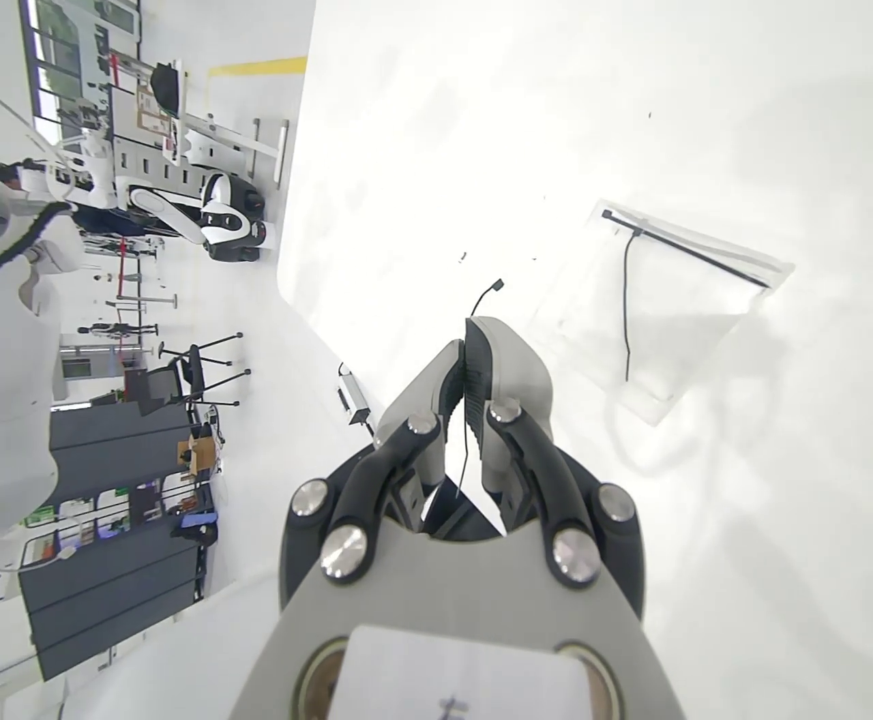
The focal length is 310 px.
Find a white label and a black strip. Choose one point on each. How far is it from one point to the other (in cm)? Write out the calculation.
White label: pixel (395, 673), depth: about 4.2 cm
Black strip: pixel (608, 213), depth: about 20.4 cm
Difference across the image: about 16.8 cm
Depth difference = 20.4 - 4.2 = 16.2 cm
Total distance = sqrt(difference across the image^2 + depth difference^2) = sqrt(16.8^2 + 16.2^2) = 23.3 cm
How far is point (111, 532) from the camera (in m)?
3.26
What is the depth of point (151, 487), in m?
3.50
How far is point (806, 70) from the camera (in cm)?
14.4
